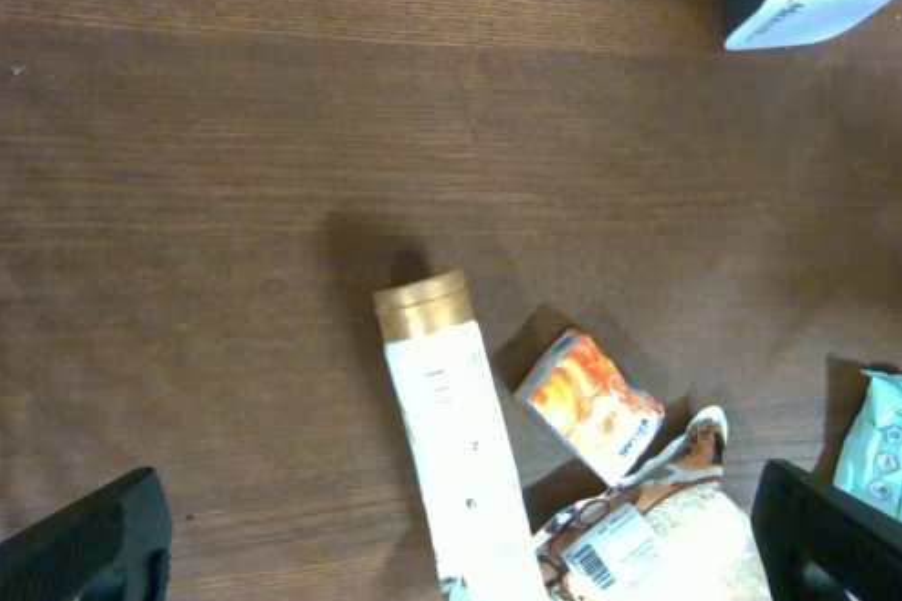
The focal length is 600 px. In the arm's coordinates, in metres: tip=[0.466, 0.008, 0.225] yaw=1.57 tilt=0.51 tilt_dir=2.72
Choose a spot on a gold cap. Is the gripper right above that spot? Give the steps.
Gold cap: at (420, 307)
Going straight down, the gripper lands at: (368, 349)
Gap right in the image ≈ 0.022 m
Gap up in the image ≈ 0.025 m
Image right, in the arm's axes = (cos(yaw), sin(yaw)) = (cos(1.57), sin(1.57)) = (0.001, 1.000)
Image up, in the arm's axes = (-sin(yaw), cos(yaw)) = (-1.000, 0.001)
Move = gap right * image right + gap up * image up = 0.022 * (0.001, 1.000) + 0.025 * (-1.000, 0.001) = (-0.025, 0.022) m
New position = tip + move = (0.466, 0.008) + (-0.025, 0.022) = (0.441, 0.030) m
Distance to move = sqrt((-0.025)^2 + 0.022^2) = 0.033 m
Lined up (within 0.02 m)? 0.033 >= 0.02, so no
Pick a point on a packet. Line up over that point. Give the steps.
Packet: at (899, 441)
Going straight down, the gripper lands at: (368, 349)
Gap right in the image ≈ 0.334 m
Gap up in the image ≈ -0.060 m
Image right, in the arm's axes = (cos(yaw), sin(yaw)) = (cos(1.57), sin(1.57)) = (0.001, 1.000)
Image up, in the arm's axes = (-sin(yaw), cos(yaw)) = (-1.000, 0.001)
Move = gap right * image right + gap up * image up = 0.334 * (0.001, 1.000) + (-0.060) * (-1.000, 0.001) = (0.060, 0.334) m
New position = tip + move = (0.466, 0.008) + (0.060, 0.334) = (0.526, 0.342) m
Distance to move = sqrt(0.060^2 + 0.334^2) = 0.339 m
Lined up to begin with (within 0.02 m)? 0.339 >= 0.02, so no
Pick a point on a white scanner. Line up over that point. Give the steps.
White scanner: at (798, 0)
Going straight down, the gripper lands at: (368, 349)
Gap right in the image ≈ 0.223 m
Gap up in the image ≈ 0.191 m
Image right, in the arm's axes = (cos(yaw), sin(yaw)) = (cos(1.57), sin(1.57)) = (0.001, 1.000)
Image up, in the arm's axes = (-sin(yaw), cos(yaw)) = (-1.000, 0.001)
Move = gap right * image right + gap up * image up = 0.223 * (0.001, 1.000) + 0.191 * (-1.000, 0.001) = (-0.191, 0.223) m
New position = tip + move = (0.466, 0.008) + (-0.191, 0.223) = (0.275, 0.231) m
Distance to move = sqrt((-0.191)^2 + 0.223^2) = 0.294 m
Lined up to begin with (within 0.02 m)? 0.294 >= 0.02, so no
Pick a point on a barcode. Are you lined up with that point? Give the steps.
Barcode: at (592, 563)
Going straight down, the gripper lands at: (368, 349)
Gap right in the image ≈ 0.119 m
Gap up in the image ≈ -0.114 m
Image right, in the arm's axes = (cos(yaw), sin(yaw)) = (cos(1.57), sin(1.57)) = (0.001, 1.000)
Image up, in the arm's axes = (-sin(yaw), cos(yaw)) = (-1.000, 0.001)
Move = gap right * image right + gap up * image up = 0.119 * (0.001, 1.000) + (-0.114) * (-1.000, 0.001) = (0.114, 0.119) m
New position = tip + move = (0.466, 0.008) + (0.114, 0.119) = (0.580, 0.127) m
Distance to move = sqrt(0.114^2 + 0.119^2) = 0.165 m
Lined up (within 0.02 m)? 0.165 >= 0.02, so no
